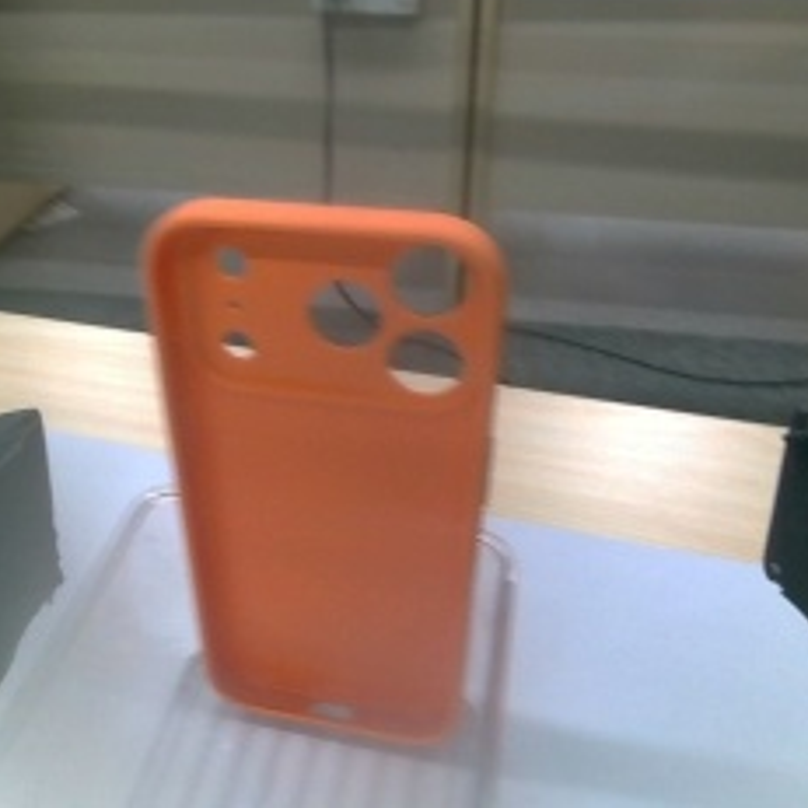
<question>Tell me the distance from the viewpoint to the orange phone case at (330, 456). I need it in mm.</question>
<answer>Approx. 182 mm</answer>
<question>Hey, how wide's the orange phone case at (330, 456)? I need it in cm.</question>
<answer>Approx. 7.4 cm</answer>
